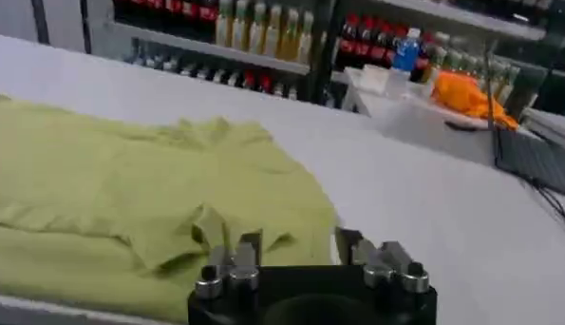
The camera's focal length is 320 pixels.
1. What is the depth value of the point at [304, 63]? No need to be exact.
It's roughly 55 in from the lens.
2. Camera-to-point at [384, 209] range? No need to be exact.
Approximately 17 in.
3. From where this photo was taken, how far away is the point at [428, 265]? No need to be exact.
Estimated at 14 in.
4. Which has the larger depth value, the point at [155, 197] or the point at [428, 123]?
The point at [428, 123], I'd say.
